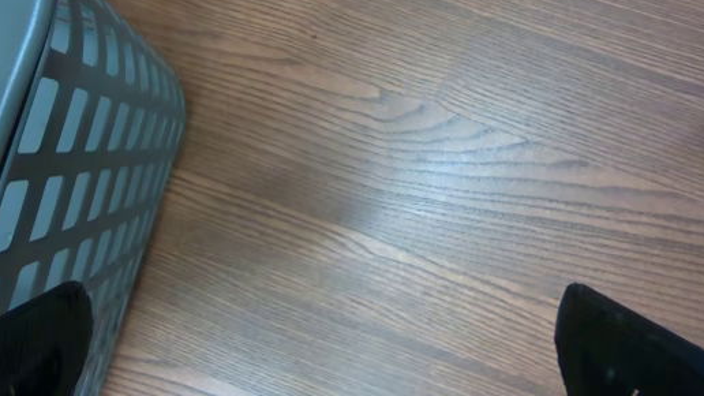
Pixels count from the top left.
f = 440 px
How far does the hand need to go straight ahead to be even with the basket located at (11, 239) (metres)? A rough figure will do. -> The basket located at (11, 239) is 0.06 metres ahead.
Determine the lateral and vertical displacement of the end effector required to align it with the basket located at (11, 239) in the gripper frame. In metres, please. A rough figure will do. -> It's 0.11 metres left and 0.03 metres down in the gripper's frame.
